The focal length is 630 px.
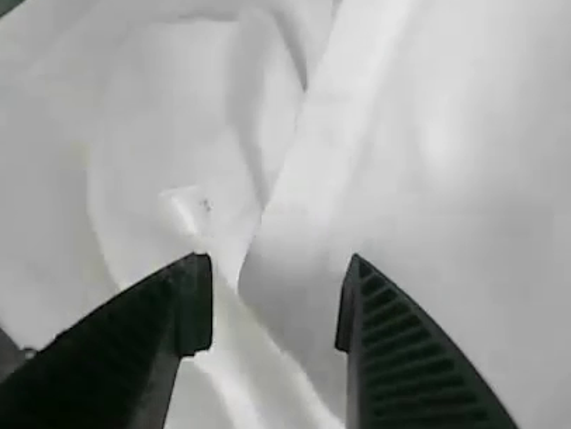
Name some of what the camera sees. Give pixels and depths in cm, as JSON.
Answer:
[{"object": "white shirt", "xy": [464, 114], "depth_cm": 17.7}]

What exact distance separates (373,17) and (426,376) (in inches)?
3.89

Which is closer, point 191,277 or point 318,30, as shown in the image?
point 191,277

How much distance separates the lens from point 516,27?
0.17 meters

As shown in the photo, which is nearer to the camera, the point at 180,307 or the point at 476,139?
the point at 180,307

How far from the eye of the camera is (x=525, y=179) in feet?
0.62

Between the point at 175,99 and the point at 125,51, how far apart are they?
1.9 cm

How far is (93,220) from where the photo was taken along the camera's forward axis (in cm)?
17.8

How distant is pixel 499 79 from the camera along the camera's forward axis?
17.5 cm

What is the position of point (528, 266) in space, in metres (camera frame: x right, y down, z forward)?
(0.073, 0.015, 0.196)

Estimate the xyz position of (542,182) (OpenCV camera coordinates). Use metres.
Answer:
(0.075, -0.010, 0.189)

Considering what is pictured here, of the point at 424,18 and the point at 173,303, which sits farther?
the point at 424,18

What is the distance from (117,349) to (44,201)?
85 mm

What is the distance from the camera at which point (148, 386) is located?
9.8 cm

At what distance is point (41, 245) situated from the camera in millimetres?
175

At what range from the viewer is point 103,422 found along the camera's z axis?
0.289ft

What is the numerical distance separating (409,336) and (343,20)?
3.54 inches

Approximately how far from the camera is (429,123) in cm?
17.5
